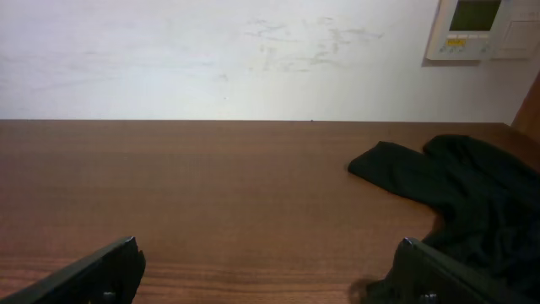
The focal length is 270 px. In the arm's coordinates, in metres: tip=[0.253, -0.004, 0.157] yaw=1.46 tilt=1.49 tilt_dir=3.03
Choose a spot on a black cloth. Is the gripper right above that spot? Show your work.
Black cloth: pixel (466, 178)
Where the gripper would land: below the image
Offset right in the image ≈ 0.298 m
Offset up in the image ≈ 0.273 m
Image right, in the arm's axes = (cos(yaw), sin(yaw)) = (cos(1.46), sin(1.46)) = (0.111, 0.994)
Image up, in the arm's axes = (-sin(yaw), cos(yaw)) = (-0.994, 0.111)
Move = offset right * image right + offset up * image up = 0.298 * (0.111, 0.994) + 0.273 * (-0.994, 0.111) = (-0.238, 0.327) m
Goal = tip + move = (0.253, -0.004) + (-0.238, 0.327) = (0.015, 0.323) m
Length of the move = sqrt((-0.238)^2 + 0.327^2) = 0.404 m
Lined up (within 0.02 m)? 0.404 >= 0.02, so no
